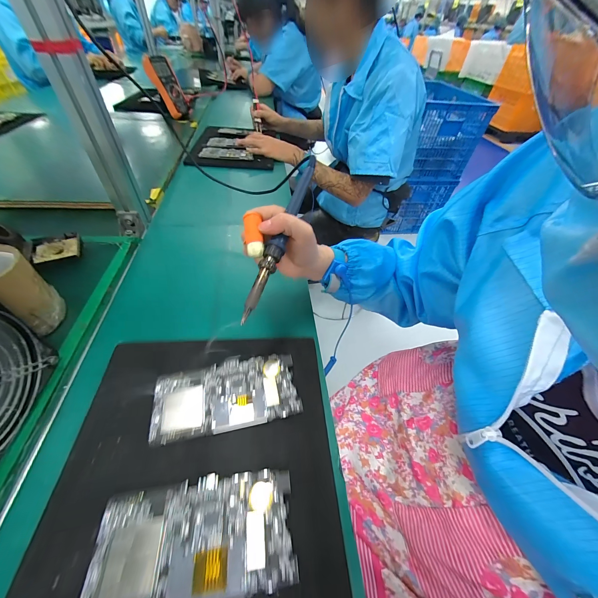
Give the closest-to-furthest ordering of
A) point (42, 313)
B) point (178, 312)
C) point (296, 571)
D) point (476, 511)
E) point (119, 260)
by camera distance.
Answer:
point (296, 571), point (476, 511), point (42, 313), point (119, 260), point (178, 312)

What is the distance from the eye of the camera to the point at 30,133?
3.900ft

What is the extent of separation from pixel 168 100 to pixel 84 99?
2.404ft

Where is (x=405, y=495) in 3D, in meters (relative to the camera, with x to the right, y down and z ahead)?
(0.128, 0.237, 0.307)

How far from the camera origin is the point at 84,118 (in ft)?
1.201

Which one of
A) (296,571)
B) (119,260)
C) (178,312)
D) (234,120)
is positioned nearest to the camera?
(296,571)

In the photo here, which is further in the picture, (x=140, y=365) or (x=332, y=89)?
(x=332, y=89)

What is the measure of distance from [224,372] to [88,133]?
41.1cm

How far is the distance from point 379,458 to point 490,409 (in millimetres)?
193

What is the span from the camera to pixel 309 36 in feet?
1.971

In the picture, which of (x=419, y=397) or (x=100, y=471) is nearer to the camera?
(x=100, y=471)

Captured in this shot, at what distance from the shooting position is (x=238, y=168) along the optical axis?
2.345ft

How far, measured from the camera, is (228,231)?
0.530 meters

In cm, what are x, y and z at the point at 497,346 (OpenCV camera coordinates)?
(17.6, 4.3, 22.7)

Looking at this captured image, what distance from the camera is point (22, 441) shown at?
0.242 m

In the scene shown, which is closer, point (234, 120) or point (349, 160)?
point (349, 160)

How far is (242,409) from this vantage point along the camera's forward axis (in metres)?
0.277

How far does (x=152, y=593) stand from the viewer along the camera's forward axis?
7.27 inches

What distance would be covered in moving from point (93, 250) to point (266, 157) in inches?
20.98

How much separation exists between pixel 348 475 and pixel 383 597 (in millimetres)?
113

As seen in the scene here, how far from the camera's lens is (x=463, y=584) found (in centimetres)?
25.4

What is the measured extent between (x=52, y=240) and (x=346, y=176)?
2.259ft

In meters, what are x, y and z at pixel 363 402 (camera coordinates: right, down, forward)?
(0.106, 0.168, 0.415)
